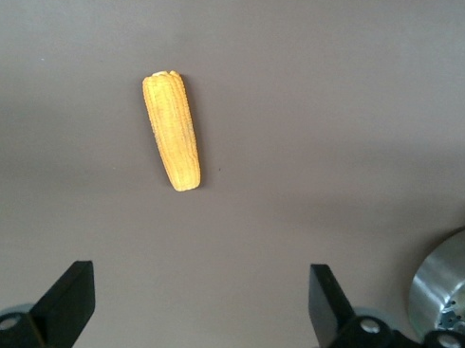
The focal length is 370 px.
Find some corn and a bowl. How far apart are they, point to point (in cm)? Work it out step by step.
Corn: at (173, 142), depth ≈ 45.6 cm
Bowl: at (458, 284), depth ≈ 43.2 cm
Gap in the image plane ≈ 38.2 cm
Depth gap = 45.6 - 43.2 = 2.4 cm
Straight-line distance = √(gap in the image plane² + depth gap²) = √(38.2² + 2.4²) = 38.3 cm
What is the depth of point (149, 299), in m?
0.551
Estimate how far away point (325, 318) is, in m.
0.124
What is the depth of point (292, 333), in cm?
54.8
